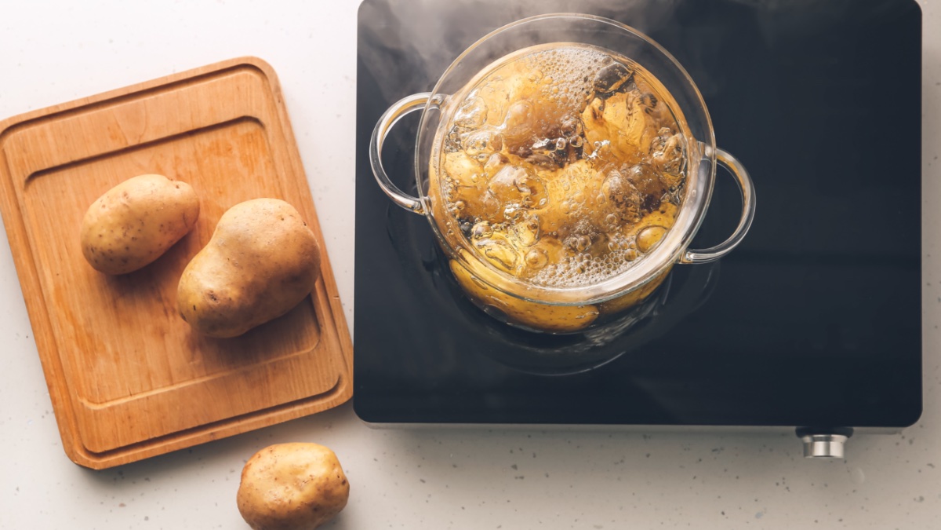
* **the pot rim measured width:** 19 centimeters.
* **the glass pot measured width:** 26 centimeters.
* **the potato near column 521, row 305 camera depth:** 71 centimeters.
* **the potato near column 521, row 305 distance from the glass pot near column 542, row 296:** 5 centimeters.
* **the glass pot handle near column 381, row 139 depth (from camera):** 72 centimeters.
